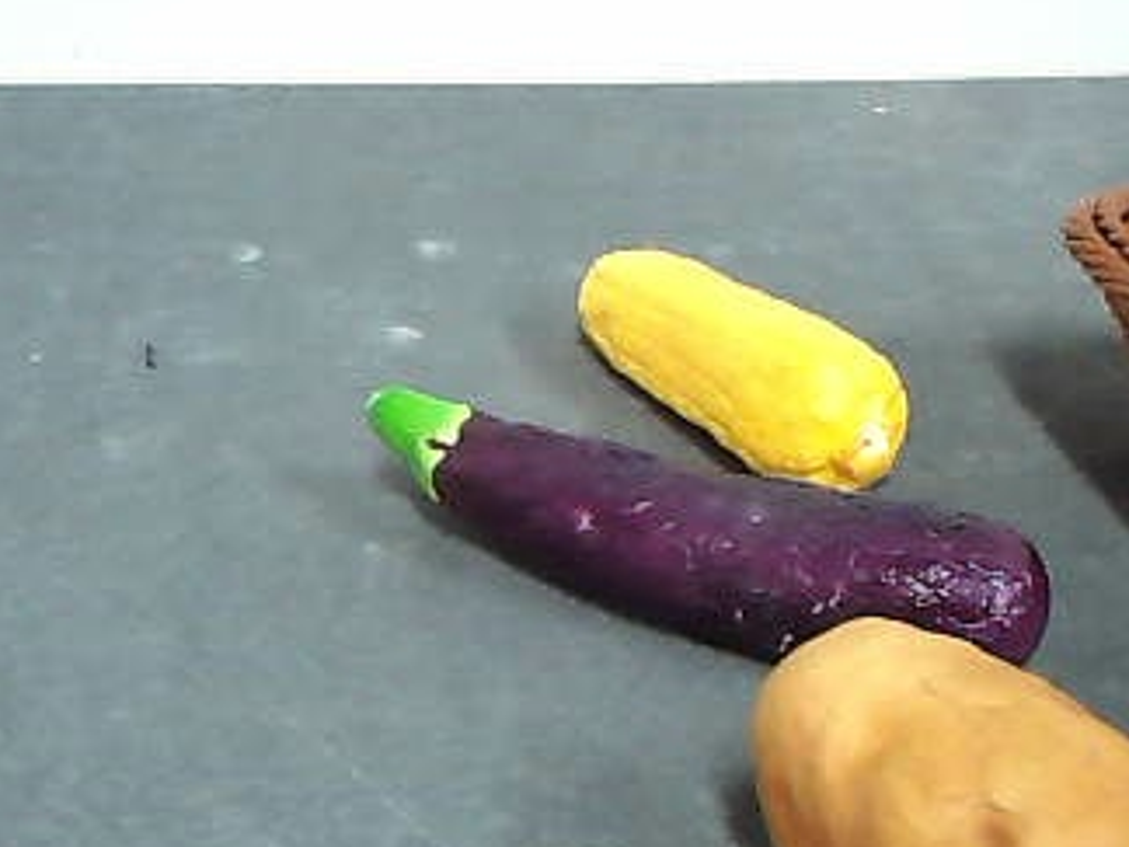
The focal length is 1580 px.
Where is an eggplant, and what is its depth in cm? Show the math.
Pixel: (740, 562)
Edges: (420, 487), (1043, 626)
Span in pixels = √((1043 - 420)² + (626 - 487)²) = 638 px
Actual span ≈ 15.1 cm
Depth = focal length × actual span / span in pixels = 1580 × 15.1 / 638 = 37.4 cm
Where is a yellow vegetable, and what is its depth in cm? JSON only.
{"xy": [803, 399], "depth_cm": 40.8}
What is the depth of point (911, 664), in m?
0.27
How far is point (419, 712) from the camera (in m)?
0.34
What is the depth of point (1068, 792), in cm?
24.2
